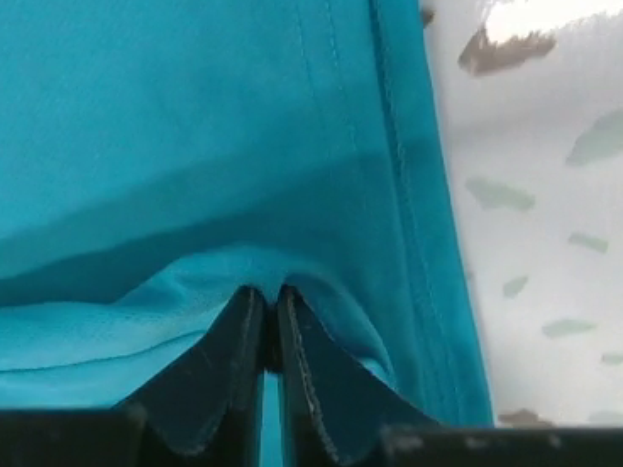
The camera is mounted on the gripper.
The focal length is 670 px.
the teal cloth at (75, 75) forward separation from fingertips along the gripper's pointing direction	6.3 cm
the teal cloth L/R of the fingertips	left
